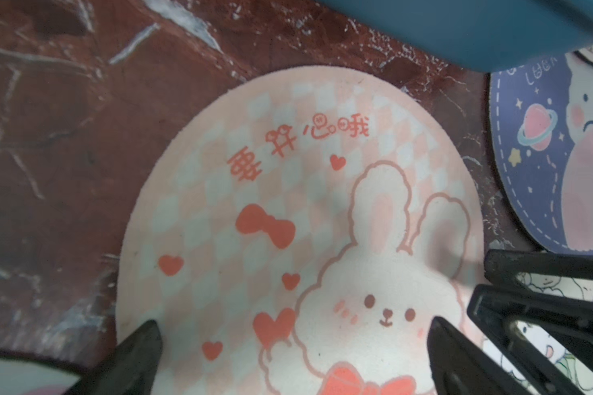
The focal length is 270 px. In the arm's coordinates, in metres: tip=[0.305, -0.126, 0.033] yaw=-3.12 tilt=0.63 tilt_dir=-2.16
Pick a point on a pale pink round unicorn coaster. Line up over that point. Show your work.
Pale pink round unicorn coaster: at (303, 243)
Where the gripper would land: (276, 306)
Gap right in the image ≈ 0.013 m
Gap up in the image ≈ 0.024 m
Image right, in the arm's axes = (cos(yaw), sin(yaw)) = (cos(-3.12), sin(-3.12)) = (-1.000, -0.022)
Image up, in the arm's axes = (-sin(yaw), cos(yaw)) = (0.022, -1.000)
Move = gap right × image right + gap up × image up = 0.013 × (-1.000, -0.022) + 0.024 × (0.022, -1.000) = (-0.012, -0.024) m
Goal = tip + move = (0.305, -0.126) + (-0.012, -0.024) = (0.293, -0.150) m
Length of the move = √((-0.012)² + (-0.024)²) = 0.027 m
Lined up before the move (within 0.02 m)? 0.027 ≥ 0.02, so no
